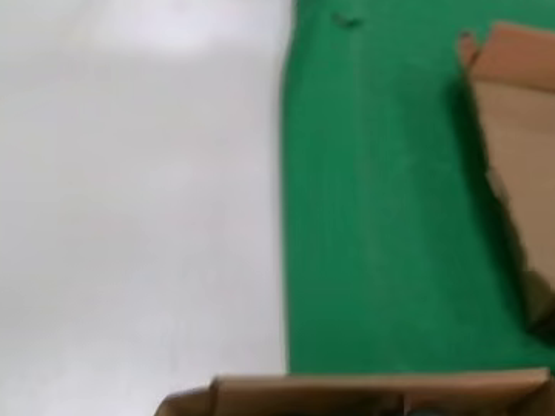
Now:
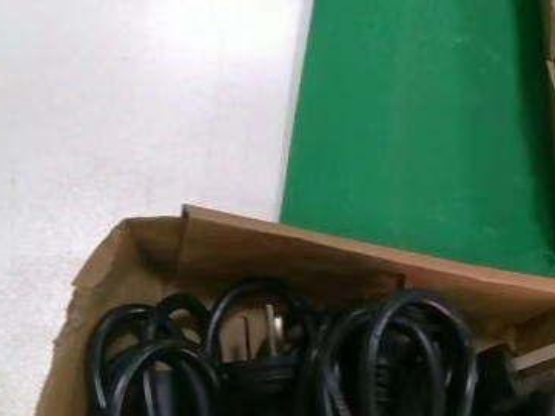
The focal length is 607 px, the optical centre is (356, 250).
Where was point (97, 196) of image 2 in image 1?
[132, 371]
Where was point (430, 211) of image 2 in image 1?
[414, 321]
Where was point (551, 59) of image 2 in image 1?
[490, 168]
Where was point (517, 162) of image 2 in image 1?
[479, 259]
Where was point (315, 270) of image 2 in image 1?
[328, 404]
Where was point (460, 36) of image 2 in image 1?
[409, 156]
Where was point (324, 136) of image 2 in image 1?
[311, 274]
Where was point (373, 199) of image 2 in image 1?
[363, 322]
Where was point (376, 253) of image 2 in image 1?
[377, 382]
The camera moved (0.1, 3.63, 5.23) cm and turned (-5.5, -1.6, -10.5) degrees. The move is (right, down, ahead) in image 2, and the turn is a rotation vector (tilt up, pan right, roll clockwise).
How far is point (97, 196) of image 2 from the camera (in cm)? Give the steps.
Same point in image 1: (132, 371)
Lens distortion: small
With the camera's turn undone = (132, 371) rotated by (5.5, 1.6, 10.5) degrees = (141, 271)
Parallax in y = 271 − 196 = 75 px
Pixels from centre = 271 − 250 = 21 px
Depth = (focal length × move down − pixels from centre × move ahead) ÷ parallax = (607 × 3.63 − 21 × 5.23) ÷ 75 = (2203.41 − 109.83) ÷ 75 = 2093.58 ÷ 75 = 27.9 cm
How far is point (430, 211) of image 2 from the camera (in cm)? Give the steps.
Same point in image 1: (414, 321)
Lens distortion: small
With the camera's turn undone = (414, 321) rotated by (5.5, 1.6, 10.5) degrees = (422, 274)
Parallax in y = 274 − 211 = 63 px
Pixels from centre = 274 − 250 = 24 px
Depth = (focal length × move down − pixels from centre × move ahead) ÷ parallax = (607 × 3.63 − 24 × 5.23) ÷ 63 = (2203.41 − 125.52) ÷ 63 = 2077.89 ÷ 63 = 33.0 cm
